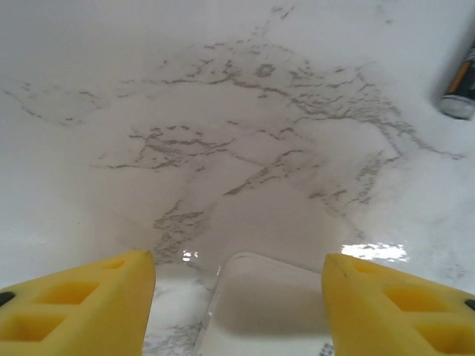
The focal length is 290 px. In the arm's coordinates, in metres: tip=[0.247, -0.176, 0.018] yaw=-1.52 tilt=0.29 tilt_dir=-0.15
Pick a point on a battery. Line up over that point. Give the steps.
Battery: at (457, 101)
Where the gripper would land: (238, 254)
Gap right in the image: about 0.064 m
Gap up in the image: about 0.053 m
Image right, in the arm's axes = (cos(yaw), sin(yaw)) = (cos(-1.52), sin(-1.52)) = (0.051, -0.999)
Image up, in the arm's axes = (-sin(yaw), cos(yaw)) = (0.999, 0.051)
Move = gap right * image right + gap up * image up = 0.064 * (0.051, -0.999) + 0.053 * (0.999, 0.051) = (0.056, -0.061) m
New position = tip + move = (0.247, -0.176) + (0.056, -0.061) = (0.303, -0.237) m
Distance to move = sqrt(0.056^2 + (-0.061)^2) = 0.083 m
Lined up before moving (within 0.02 m)? 0.083 >= 0.02, so no
